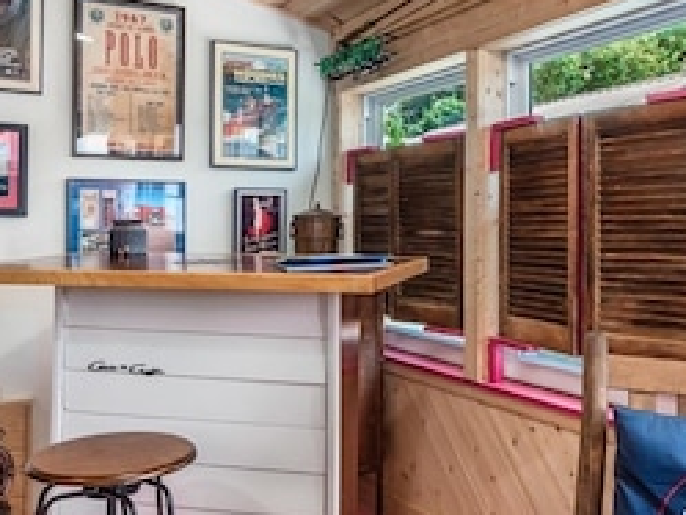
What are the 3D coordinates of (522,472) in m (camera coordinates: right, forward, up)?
(0.64, 2.53, -0.75)

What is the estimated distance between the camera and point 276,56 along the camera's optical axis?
364cm

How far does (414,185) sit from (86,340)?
1488 millimetres

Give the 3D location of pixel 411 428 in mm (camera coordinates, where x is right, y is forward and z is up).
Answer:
(319, 3217, -746)

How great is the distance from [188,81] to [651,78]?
2.11 metres

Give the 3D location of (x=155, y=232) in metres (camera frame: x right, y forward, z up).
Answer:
(-0.82, 3.46, 0.11)

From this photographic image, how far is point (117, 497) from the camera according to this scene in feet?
5.81

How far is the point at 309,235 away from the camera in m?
2.91

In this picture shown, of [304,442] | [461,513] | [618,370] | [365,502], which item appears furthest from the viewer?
[365,502]

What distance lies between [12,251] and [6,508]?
1023 mm

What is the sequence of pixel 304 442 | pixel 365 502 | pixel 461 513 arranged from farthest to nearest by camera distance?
pixel 365 502
pixel 461 513
pixel 304 442

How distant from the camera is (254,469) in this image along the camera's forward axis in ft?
7.54

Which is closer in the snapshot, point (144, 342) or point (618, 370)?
point (618, 370)

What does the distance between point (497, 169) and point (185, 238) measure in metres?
1.55

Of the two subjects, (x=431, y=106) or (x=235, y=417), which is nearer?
(x=235, y=417)

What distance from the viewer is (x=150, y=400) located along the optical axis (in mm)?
2374

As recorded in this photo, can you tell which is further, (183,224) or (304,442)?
(183,224)

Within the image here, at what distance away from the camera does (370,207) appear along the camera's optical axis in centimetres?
356

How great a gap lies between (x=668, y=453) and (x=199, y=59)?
281 centimetres

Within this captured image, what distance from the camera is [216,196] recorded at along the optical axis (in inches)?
141

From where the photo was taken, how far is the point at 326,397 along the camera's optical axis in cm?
221

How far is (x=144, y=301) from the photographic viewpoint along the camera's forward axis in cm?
237

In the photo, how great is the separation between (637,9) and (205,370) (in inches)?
69.2
